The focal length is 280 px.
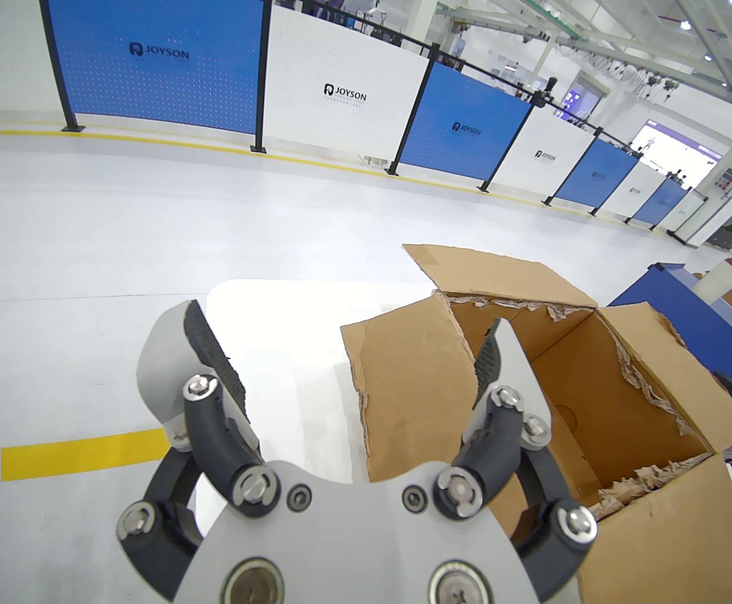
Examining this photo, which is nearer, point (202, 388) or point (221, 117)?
point (202, 388)

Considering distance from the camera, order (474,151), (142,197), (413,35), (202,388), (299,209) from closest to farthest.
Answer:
(202,388) → (142,197) → (299,209) → (413,35) → (474,151)

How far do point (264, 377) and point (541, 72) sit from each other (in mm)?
7386

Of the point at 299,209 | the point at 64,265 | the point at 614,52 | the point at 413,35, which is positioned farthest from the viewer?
the point at 614,52

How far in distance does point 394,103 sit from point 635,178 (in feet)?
16.599

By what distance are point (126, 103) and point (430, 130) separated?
9.127 feet

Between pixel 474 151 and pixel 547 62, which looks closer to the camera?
pixel 474 151

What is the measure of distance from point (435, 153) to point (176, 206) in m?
2.794

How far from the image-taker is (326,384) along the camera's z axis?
36.7 centimetres

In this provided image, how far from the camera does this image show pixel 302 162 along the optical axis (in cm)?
257.9

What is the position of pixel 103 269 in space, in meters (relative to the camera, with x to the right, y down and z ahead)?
(-1.122, -0.178, 1.163)

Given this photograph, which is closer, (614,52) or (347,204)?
(347,204)

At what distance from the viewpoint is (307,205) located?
2.047m

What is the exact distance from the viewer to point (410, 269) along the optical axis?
1.863 metres

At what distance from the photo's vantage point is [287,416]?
0.323 metres

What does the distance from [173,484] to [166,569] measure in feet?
0.066

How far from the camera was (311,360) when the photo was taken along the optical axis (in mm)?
384

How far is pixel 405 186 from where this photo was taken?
2947 mm

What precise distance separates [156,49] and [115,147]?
762 mm

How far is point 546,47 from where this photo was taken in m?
4.529

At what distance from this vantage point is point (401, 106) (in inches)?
104.41

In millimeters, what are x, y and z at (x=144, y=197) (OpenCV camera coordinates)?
(-1266, -671, 1577)

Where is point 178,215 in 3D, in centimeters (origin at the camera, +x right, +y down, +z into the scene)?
(-102.4, -53.7, 154.1)
